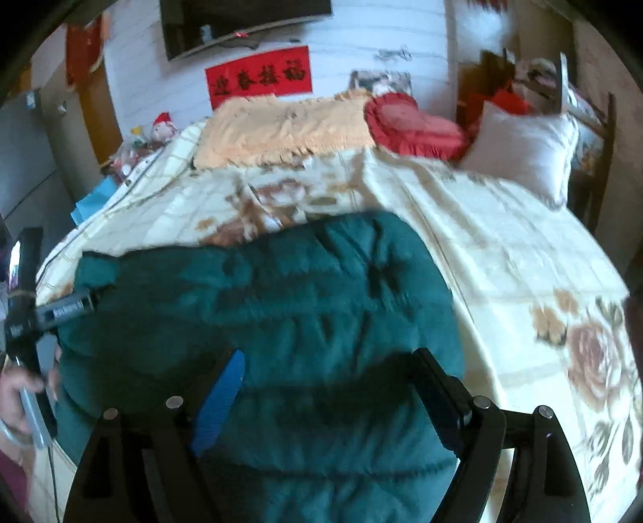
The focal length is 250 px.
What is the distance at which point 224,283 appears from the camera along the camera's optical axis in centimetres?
16.2

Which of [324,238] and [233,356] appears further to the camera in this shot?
[324,238]

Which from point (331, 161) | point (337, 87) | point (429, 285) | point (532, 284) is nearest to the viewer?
point (429, 285)

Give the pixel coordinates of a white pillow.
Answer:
(522, 148)

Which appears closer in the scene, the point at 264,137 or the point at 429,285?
the point at 429,285

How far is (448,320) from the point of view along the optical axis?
0.138 meters

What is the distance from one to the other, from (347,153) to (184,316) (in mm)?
725

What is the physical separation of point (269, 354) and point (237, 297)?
0.047m

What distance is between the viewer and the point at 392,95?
0.773 meters

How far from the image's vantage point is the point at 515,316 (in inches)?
8.24

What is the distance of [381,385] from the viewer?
4.51 inches

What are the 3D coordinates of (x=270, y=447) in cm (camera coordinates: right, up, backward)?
(-2.6, -7.7, -9.9)

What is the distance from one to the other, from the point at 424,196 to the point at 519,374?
1.057ft

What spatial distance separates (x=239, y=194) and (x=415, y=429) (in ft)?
1.504

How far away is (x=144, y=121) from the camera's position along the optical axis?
84.5 cm

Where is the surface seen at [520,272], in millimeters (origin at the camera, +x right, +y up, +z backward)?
(256, 17, -249)

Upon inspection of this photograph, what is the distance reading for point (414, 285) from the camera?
0.145 meters

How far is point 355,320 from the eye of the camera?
135 millimetres
